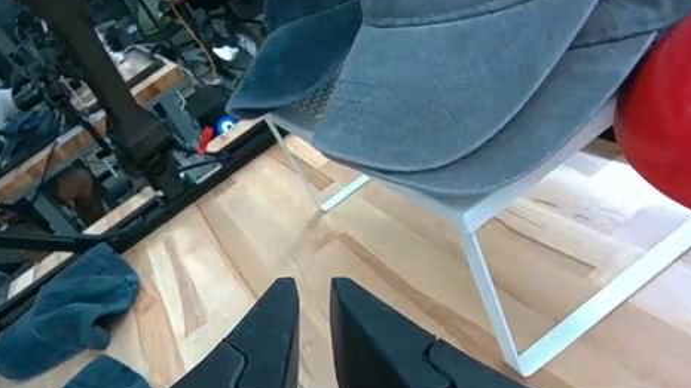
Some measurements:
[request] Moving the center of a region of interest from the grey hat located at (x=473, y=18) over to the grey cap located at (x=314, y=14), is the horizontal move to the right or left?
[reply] left
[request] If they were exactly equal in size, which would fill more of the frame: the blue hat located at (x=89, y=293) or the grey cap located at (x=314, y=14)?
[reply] the grey cap
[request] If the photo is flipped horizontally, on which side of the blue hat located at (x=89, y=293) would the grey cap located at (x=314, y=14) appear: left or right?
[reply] left
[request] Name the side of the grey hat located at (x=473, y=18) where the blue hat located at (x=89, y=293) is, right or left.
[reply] left
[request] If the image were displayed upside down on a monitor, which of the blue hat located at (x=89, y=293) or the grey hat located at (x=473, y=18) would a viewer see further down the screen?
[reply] the grey hat
